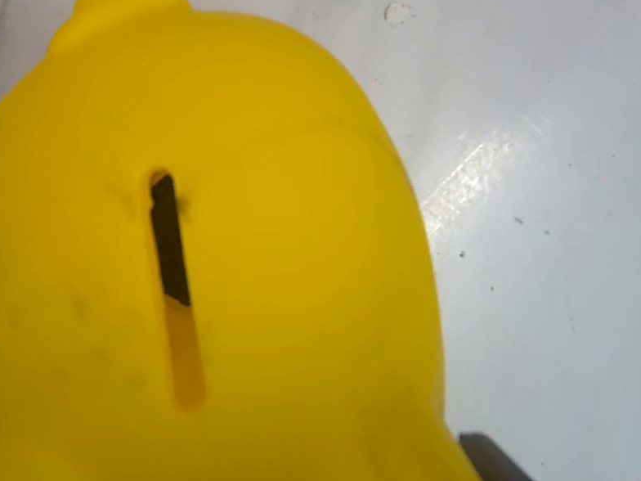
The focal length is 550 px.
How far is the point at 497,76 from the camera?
0.198 m

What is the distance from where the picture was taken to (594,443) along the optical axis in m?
0.229

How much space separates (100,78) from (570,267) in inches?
7.34

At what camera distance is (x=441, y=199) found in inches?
7.83

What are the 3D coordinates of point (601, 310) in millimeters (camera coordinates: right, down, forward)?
(96, 21, 222)

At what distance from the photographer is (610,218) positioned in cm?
21.7

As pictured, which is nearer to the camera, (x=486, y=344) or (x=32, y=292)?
(x=32, y=292)

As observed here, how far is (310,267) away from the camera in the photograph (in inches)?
2.95

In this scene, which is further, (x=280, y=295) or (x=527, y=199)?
(x=527, y=199)

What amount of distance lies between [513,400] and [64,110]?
18.9 centimetres

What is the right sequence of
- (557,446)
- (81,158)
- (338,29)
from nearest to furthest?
(81,158) < (338,29) < (557,446)

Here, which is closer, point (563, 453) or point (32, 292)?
point (32, 292)

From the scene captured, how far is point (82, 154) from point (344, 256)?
0.038 m

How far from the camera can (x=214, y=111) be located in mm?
73

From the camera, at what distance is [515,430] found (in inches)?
8.64

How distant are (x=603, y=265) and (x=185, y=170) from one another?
0.189 metres

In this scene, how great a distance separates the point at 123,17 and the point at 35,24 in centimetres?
9.5

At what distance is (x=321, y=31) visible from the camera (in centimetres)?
17.8

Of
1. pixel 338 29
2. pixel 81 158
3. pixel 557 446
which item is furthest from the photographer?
pixel 557 446

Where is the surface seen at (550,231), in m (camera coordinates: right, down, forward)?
(0.078, -0.005, 0.212)

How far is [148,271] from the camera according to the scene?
70 mm

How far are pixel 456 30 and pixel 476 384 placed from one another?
0.115 metres

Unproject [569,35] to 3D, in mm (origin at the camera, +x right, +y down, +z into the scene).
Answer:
(84, -68, 203)
